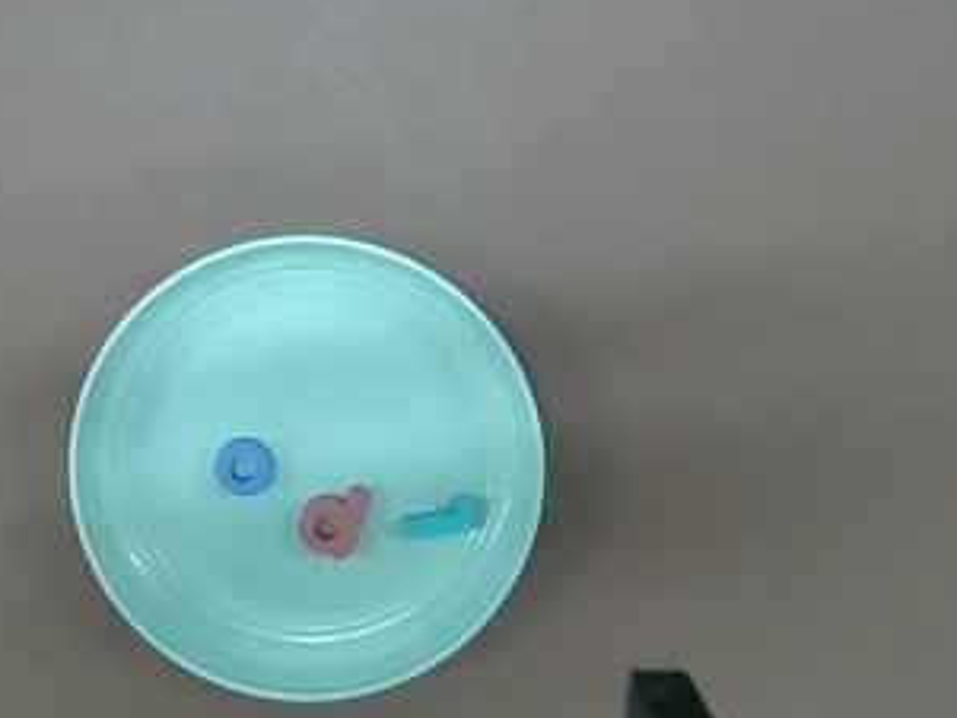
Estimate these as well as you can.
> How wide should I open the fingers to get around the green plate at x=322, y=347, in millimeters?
About 196 mm across.
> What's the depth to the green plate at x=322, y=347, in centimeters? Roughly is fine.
The depth is 53 cm.
